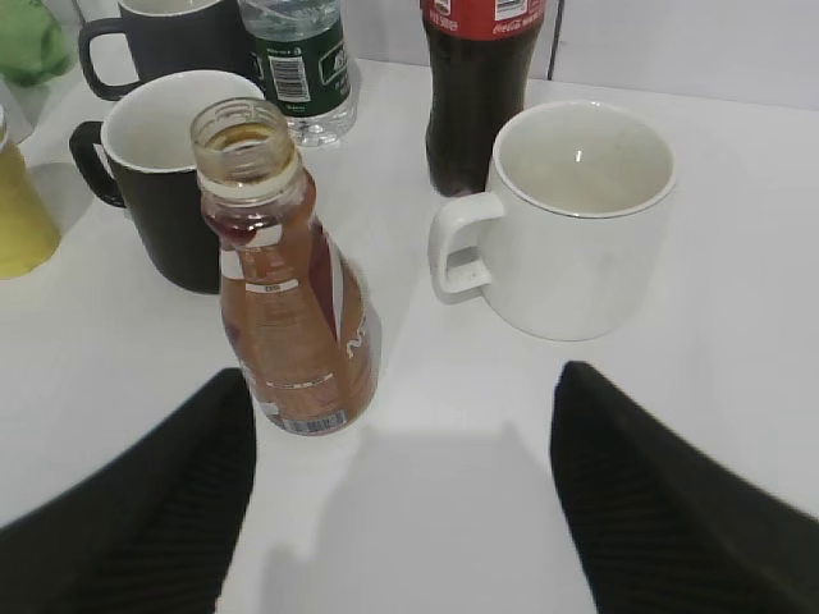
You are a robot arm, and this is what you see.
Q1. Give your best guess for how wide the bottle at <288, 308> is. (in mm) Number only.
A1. 41

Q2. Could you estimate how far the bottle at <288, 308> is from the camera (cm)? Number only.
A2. 21

